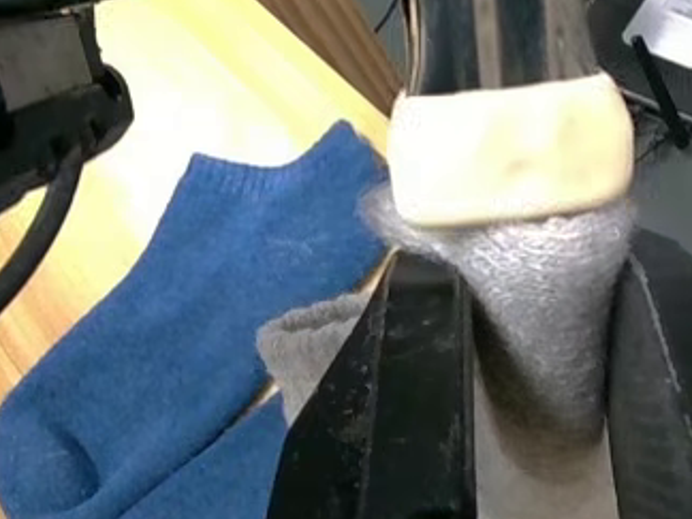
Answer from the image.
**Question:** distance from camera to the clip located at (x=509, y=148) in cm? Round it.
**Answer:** 7

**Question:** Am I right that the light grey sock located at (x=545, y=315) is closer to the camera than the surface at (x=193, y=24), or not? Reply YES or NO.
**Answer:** YES

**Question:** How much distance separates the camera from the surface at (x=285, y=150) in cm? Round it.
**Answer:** 35

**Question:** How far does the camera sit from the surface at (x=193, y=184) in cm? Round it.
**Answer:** 35

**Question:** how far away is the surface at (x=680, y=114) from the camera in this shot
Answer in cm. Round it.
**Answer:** 91

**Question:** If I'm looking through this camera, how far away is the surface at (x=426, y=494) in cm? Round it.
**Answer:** 6

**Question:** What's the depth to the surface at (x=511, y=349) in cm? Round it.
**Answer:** 8

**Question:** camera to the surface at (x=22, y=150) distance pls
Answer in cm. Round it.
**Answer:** 10

